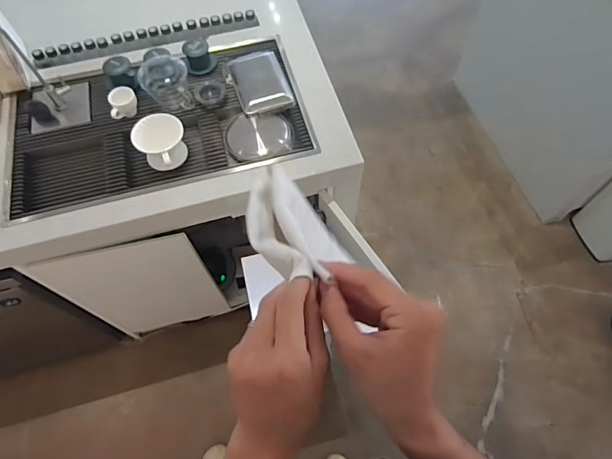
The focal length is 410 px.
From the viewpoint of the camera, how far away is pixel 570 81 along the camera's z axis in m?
1.589

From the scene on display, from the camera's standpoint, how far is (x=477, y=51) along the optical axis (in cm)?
209.7

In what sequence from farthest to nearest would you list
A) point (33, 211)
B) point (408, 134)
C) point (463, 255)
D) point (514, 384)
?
1. point (408, 134)
2. point (463, 255)
3. point (514, 384)
4. point (33, 211)

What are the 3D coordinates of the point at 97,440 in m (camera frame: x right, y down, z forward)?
(-0.735, 0.748, 1.480)

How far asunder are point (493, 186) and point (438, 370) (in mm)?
875

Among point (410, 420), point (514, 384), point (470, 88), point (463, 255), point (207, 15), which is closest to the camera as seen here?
point (410, 420)

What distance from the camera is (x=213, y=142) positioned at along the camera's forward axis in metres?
1.071

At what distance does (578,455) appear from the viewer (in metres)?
1.399

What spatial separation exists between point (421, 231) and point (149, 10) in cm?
130.8

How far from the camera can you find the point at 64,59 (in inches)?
46.51

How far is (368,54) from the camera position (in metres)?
2.290

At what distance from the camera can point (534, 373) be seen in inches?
57.76

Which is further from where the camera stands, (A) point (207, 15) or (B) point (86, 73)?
(A) point (207, 15)

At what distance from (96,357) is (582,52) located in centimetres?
214.4

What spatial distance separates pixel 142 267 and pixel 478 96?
1861mm

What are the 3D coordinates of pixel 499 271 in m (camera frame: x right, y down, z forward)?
(0.804, 0.174, 1.690)

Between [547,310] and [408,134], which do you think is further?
[408,134]

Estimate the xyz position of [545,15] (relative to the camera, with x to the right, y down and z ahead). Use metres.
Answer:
(0.943, -0.839, 1.597)

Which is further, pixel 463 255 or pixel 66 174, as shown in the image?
pixel 463 255

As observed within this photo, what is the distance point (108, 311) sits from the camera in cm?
155.3

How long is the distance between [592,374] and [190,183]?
1.613 meters

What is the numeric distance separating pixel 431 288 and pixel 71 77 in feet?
4.584

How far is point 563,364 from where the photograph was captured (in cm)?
149.4
